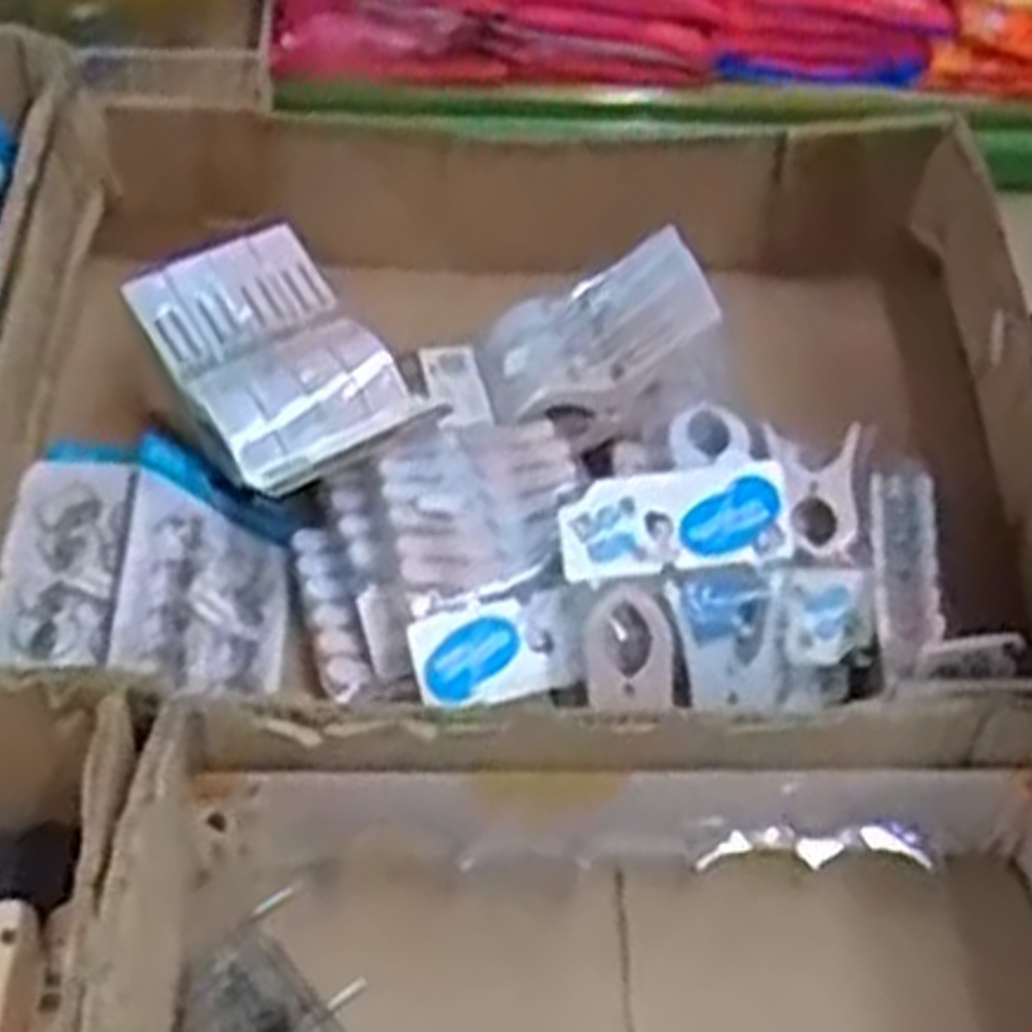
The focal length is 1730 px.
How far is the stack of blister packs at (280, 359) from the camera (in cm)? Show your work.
Opposite edges: (212, 244), (340, 464)
Real size ≈ 14.9 cm
Apparent size = sqrt((340 - 212)^2 + (464 - 244)^2) = 255 px
Depth = focal length * real size / apparent size = 1730 * 14.9 / 255 = 101.1 cm
